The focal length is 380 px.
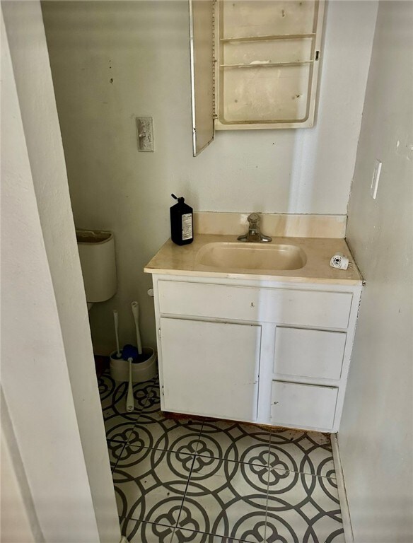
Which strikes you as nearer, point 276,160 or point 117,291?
point 276,160

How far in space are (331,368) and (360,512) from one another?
18.9 inches

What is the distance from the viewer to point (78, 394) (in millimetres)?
939

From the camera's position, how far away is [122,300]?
6.74 feet

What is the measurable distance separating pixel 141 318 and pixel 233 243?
71 centimetres

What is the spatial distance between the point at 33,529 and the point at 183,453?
680 millimetres

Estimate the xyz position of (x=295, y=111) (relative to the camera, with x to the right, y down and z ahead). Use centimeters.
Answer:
(36, -66, 155)

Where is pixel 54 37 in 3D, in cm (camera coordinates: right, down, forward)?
(-66, -101, 163)

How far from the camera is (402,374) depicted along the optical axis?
918mm

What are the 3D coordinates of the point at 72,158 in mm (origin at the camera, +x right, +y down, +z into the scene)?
(-644, -546, 1819)

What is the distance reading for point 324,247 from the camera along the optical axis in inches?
63.9

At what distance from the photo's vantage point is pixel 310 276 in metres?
1.36

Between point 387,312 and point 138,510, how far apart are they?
3.70 ft

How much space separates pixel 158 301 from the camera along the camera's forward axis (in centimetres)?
152

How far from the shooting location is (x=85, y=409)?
98cm

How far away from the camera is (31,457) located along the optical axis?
99cm

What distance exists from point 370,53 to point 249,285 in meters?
0.99

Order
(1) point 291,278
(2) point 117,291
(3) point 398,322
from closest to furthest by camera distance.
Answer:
(3) point 398,322 → (1) point 291,278 → (2) point 117,291

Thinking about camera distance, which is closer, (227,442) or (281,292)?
(281,292)

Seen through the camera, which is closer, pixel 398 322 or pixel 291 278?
pixel 398 322

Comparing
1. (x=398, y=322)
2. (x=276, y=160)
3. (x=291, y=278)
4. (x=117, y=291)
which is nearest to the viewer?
(x=398, y=322)

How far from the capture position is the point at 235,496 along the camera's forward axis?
1437 millimetres

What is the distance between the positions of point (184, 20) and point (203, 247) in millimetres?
912
